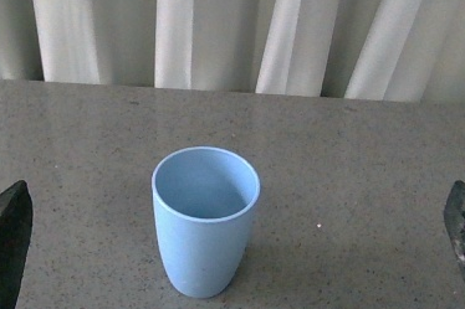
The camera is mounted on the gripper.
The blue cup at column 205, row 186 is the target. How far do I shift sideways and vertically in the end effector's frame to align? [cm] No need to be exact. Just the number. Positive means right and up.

(1, -20)

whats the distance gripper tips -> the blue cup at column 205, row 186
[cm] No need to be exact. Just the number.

31

